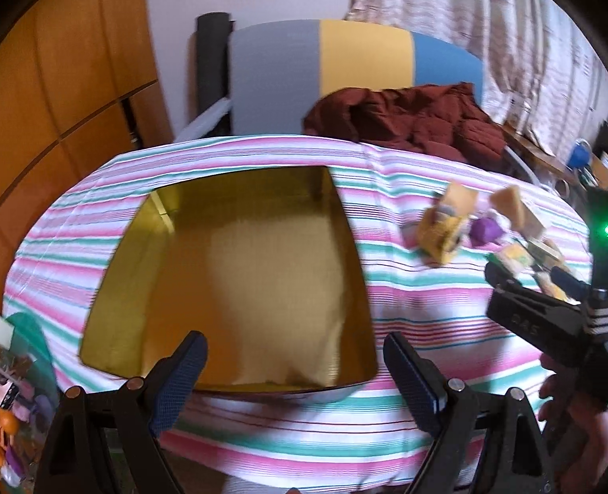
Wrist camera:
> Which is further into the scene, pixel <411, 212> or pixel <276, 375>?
pixel <411, 212>
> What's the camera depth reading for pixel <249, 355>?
8.2 in
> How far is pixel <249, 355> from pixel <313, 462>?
4.6 in
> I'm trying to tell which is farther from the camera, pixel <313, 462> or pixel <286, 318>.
pixel <286, 318>
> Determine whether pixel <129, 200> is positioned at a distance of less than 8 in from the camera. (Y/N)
N
